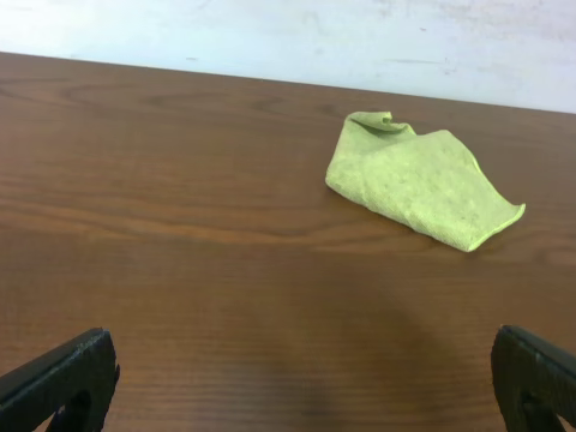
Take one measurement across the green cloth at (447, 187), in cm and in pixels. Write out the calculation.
Physical size ≈ 20.5 cm
Edges: (339, 138), (516, 219)
Size in the image = √((516 − 339)² + (219 − 138)²) = 195 px
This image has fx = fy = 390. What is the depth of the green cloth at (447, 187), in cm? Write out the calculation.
Depth = focal length × physical size ÷ size in the image = 390 × 20.5 ÷ 195 = 41.0 cm
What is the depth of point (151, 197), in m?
0.356
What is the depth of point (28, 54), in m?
0.549
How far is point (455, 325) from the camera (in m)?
0.292
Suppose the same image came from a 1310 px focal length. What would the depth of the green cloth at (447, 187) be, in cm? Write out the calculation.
Depth = focal length × physical size ÷ size in the image = 1310 × 20.5 ÷ 195 = 137.7 cm
